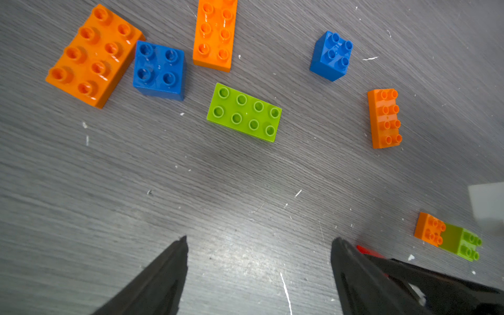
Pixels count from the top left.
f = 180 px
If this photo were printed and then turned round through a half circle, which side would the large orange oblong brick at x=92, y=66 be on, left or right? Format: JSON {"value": "right"}
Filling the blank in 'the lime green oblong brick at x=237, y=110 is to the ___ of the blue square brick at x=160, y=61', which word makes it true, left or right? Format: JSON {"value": "right"}
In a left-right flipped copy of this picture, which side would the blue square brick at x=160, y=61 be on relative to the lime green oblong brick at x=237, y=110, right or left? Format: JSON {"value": "right"}
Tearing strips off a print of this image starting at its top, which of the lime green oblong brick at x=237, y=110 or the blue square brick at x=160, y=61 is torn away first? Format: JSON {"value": "the blue square brick"}
